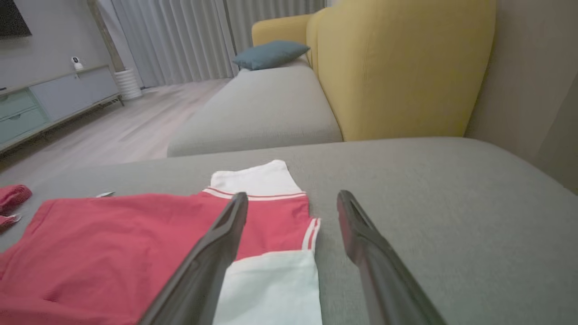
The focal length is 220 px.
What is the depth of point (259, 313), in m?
0.202
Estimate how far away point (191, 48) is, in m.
3.381
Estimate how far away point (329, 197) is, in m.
0.322
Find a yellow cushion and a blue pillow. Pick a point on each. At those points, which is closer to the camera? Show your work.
Yellow cushion: pixel (404, 48), depth ≈ 47.1 cm
Blue pillow: pixel (272, 54), depth ≈ 158.4 cm
Compare the depths: 47.1 < 158.4
Answer: yellow cushion
